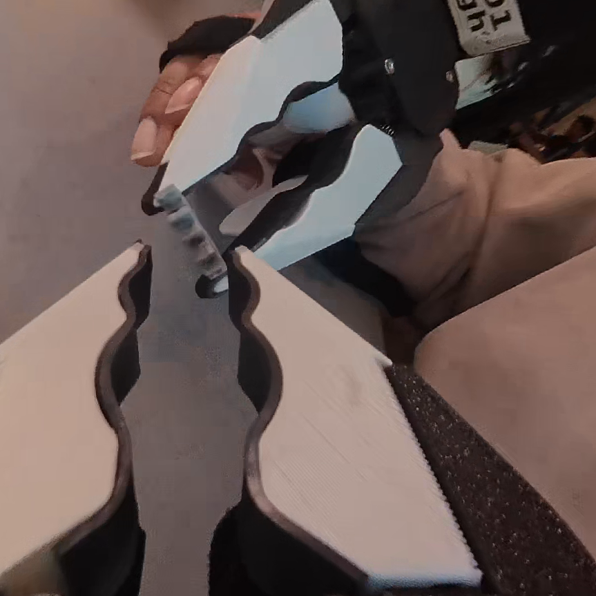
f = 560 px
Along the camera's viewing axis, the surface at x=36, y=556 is 6 cm out.
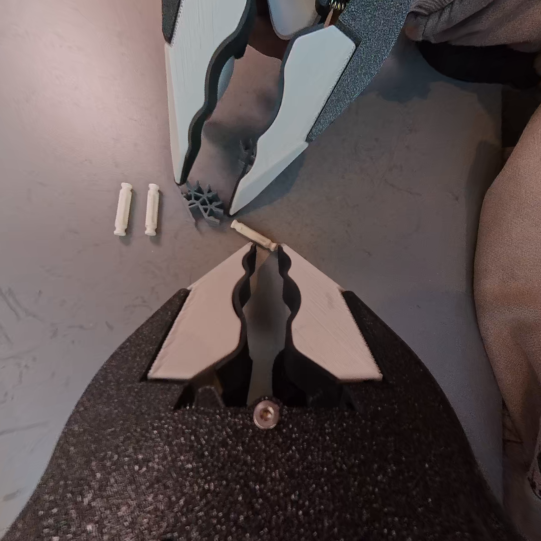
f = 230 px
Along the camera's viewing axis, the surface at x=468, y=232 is 20 cm out.
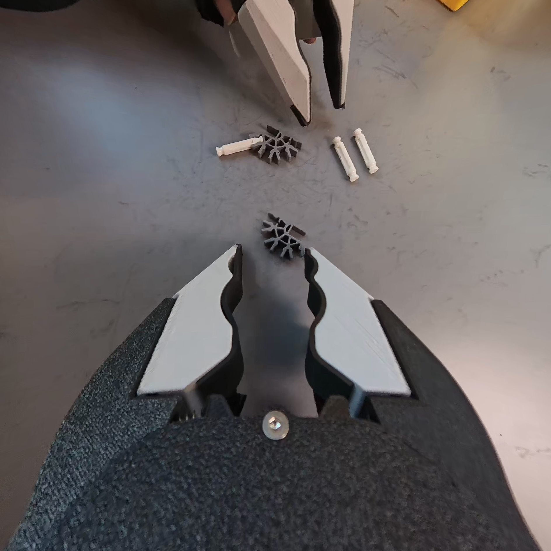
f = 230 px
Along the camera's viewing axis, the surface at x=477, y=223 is 17 cm out.
